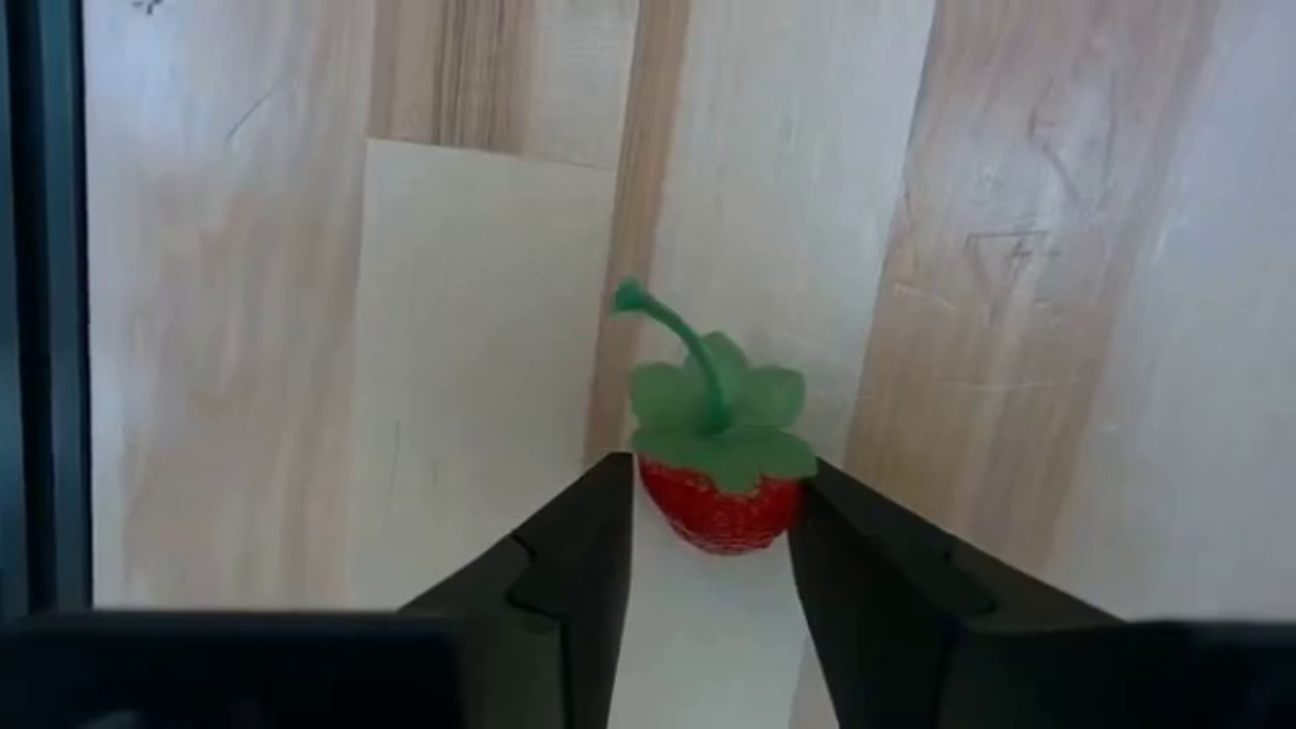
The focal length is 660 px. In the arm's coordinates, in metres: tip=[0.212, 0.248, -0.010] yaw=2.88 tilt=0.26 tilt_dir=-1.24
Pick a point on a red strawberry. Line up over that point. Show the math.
Red strawberry: at (732, 523)
Where the gripper would land: (712, 480)
Offset right in the picture ≈ 0.003 m
Offset up in the picture ≈ -0.002 m
Picture right, in the arm's axes = (cos(yaw), sin(yaw)) = (cos(2.88), sin(2.88)) = (-0.966, 0.259)
Picture up, in the arm's axes = (-sin(yaw), cos(yaw)) = (-0.259, -0.966)
Move = offset right · picture right + offset up · picture up = 0.003 · (-0.966, 0.259) + (-0.002) · (-0.259, -0.966) = (-0.002, 0.003) m
Goal = tip + move = (0.212, 0.248) + (-0.002, 0.003) = (0.210, 0.251) m
Distance to move = √((-0.002)² + 0.003²) = 0.004 m
Lined up already (within 0.02 m)? 0.004 < 0.02, so yes
